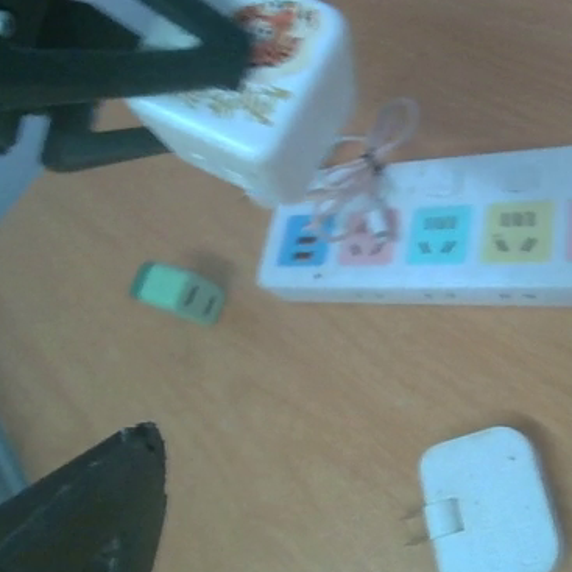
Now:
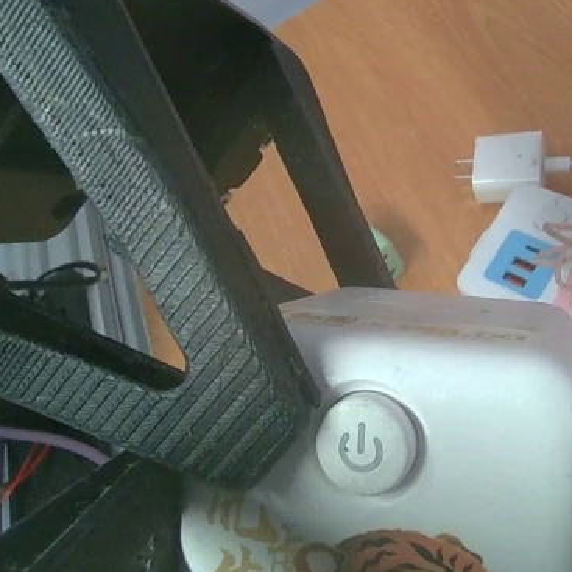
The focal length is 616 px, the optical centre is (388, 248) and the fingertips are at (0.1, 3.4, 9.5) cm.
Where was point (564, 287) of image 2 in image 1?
[340, 242]
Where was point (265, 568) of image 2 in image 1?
out of view
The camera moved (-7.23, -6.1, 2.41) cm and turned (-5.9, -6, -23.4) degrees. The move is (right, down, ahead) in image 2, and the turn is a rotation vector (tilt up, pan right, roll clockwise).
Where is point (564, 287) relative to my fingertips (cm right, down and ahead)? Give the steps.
Match in image 1: (340, 242)
Lens distortion: small
Corrected for the turn = (340, 242) rotated by (5.9, 6, 23.4) degrees = (422, 174)
Parallax in x = 422 - 564 = -142 px
Pixels from centre = 422 - 388 = 34 px
Depth = (focal length × move right - pixels from centre × move ahead) / parallax = (616 × (-7.23) - 34 × 2.41) / (-142) = (-4453.68 - 81.94) / (-142) = -4535.62 / (-142) = 31.9 cm
Right of the camera = (x - centre x) × depth / focal length = (564 - 388) × 31.9 / 616 = 9.1 cm
Down from the camera = (y - centre y) × depth / focal length = (287 - 248) × 31.9 / 616 = 2.0 cm
Offset = (right, down, depth) - fingertips = (9.1, 2.0, 31.9) - (0.1, 3.4, 9.5) = (9.0, -1.4, 22.4) cm
Would the fingertips close on that exact spot? no
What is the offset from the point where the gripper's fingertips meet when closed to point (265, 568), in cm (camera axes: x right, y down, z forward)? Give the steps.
Match in image 1: out of view, so can't triangulate
Depth ≈ 8.0 cm
Right of the camera = (x - centre x) × depth / focal length = (265 - 388) × 8.0 / 616 = -1.6 cm
Down from the camera = (y - centre y) × depth / focal length = (568 - 248) × 8.0 / 616 = 4.2 cm
Offset = (right, down, depth) - fingertips = (-1.6, 4.2, 8.0) - (0.1, 3.4, 9.5) = (-1.7, 0.8, -1.5) cm
Would the fingertips close on that exact spot? yes
